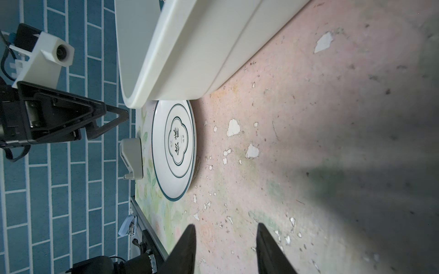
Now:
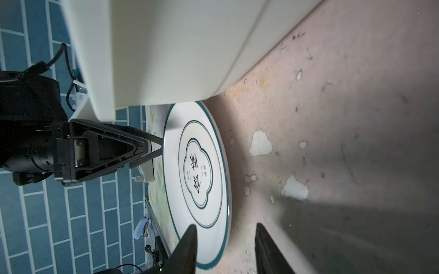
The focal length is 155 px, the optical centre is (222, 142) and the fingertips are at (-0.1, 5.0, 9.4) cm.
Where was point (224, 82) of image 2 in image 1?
[211, 86]
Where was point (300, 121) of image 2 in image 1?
[254, 111]
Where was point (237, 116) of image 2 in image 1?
[219, 111]
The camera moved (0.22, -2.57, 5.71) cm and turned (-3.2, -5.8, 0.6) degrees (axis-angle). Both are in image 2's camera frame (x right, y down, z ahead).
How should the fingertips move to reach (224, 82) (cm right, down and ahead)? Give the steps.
Same point in image 1: (211, 86)
Lens distortion: small
With the camera's turn undone = (211, 86) rotated by (3.2, 5.8, -0.6) degrees = (226, 76)
Disparity in y = 76 - 82 = -6 px, too small to triangulate
Depth ≈ 10.3 cm
Right of the camera ≈ 0.1 cm
Down from the camera ≈ -3.8 cm
From the fingertips = (right, down, depth) - fingertips = (0.1, -3.8, 10.3) - (-0.1, 5.0, 9.4) = (0.2, -8.8, 0.9) cm
Is that point where the fingertips would close? no
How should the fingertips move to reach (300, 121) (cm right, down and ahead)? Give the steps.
Same point in image 1: (254, 111)
Lens distortion: small
With the camera's turn undone = (254, 111) rotated by (3.2, 5.8, -0.6) degrees = (271, 100)
Disparity in x = 271 - 300 = -29 px
Pixels from centre = 271 - 222 = 49 px
Depth = (focal length * move right - pixels from centre * move ahead) / disparity = (155 * 0.22 - 49 * 5.71) / (-29) = (34.1 - 279.79) / (-29) = -245.69 / (-29) = 8.5 cm
Right of the camera = (x - centre x) * depth / focal length = (300 - 222) * 8.5 / 155 = 4.3 cm
Down from the camera = (y - centre y) * depth / focal length = (121 - 142) * 8.5 / 155 = -1.2 cm
From the fingertips = (right, down, depth) - fingertips = (4.3, -1.2, 8.5) - (-0.1, 5.0, 9.4) = (4.4, -6.2, -0.9) cm
Is that point where the fingertips would close? no
